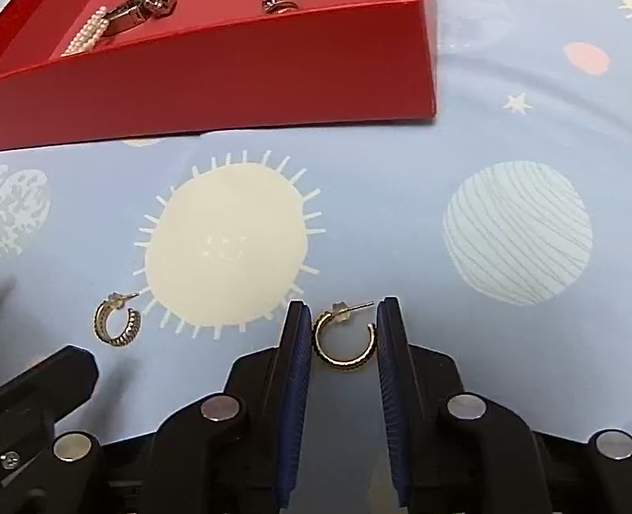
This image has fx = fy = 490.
- the surface at (206,59) camera range (millimetres): 148
- deeper object, the surface at (313,282) vs the surface at (557,346): surface at (313,282)
- the surface at (130,483) camera depth (millimetres): 72
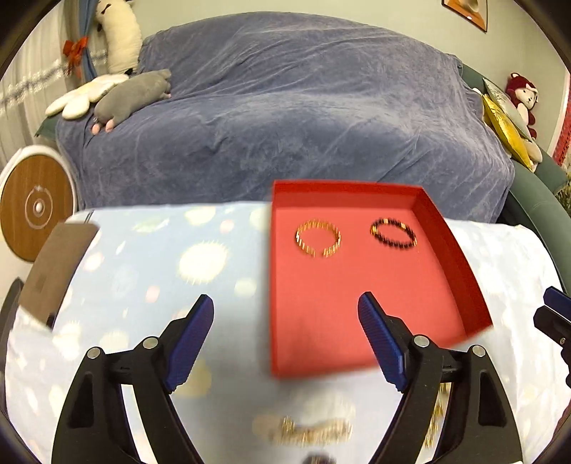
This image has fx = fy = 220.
- the surface at (115,314) camera range (millimetres): 199
- deeper object, the surface at (126,292) vs the surface at (317,110): surface at (317,110)
- the surface at (301,364) camera depth (millimetres): 188
